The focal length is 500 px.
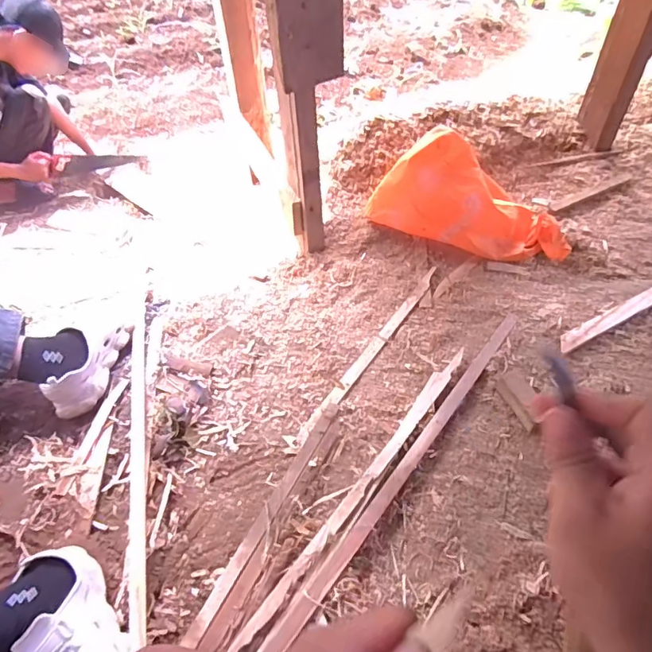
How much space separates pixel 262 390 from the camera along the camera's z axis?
3.161ft

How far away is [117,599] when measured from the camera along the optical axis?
70.2cm

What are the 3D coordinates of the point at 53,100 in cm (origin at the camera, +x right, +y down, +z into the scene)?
(-114.7, -94.9, 210.0)

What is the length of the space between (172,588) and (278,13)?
89.7cm

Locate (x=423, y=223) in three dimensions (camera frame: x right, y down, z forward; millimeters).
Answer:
(229, -242, 1171)

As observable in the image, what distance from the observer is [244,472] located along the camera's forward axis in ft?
2.77

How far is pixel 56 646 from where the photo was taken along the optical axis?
0.59 m

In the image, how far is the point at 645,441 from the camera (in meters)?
0.23

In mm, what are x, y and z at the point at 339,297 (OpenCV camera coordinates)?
(29, -63, 1106)

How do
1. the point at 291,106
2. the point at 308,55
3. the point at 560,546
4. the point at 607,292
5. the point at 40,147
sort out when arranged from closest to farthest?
the point at 560,546
the point at 308,55
the point at 291,106
the point at 607,292
the point at 40,147

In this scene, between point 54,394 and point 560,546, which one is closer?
point 560,546

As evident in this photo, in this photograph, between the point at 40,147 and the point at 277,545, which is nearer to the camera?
the point at 277,545

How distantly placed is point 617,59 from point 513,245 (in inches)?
22.41

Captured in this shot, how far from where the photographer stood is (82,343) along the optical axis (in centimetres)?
98.0

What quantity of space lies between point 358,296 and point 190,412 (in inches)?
17.11

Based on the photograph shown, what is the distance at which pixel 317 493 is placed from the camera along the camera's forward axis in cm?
80.6

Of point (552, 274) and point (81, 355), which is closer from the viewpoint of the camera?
point (81, 355)

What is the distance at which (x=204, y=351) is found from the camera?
40.76 inches

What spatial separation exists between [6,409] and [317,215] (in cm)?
75.5

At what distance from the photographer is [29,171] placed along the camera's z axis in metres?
2.03

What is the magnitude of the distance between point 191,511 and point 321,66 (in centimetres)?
78.9

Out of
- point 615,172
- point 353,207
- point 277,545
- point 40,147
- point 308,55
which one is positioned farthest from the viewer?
point 40,147

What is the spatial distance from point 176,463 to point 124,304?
53.2cm
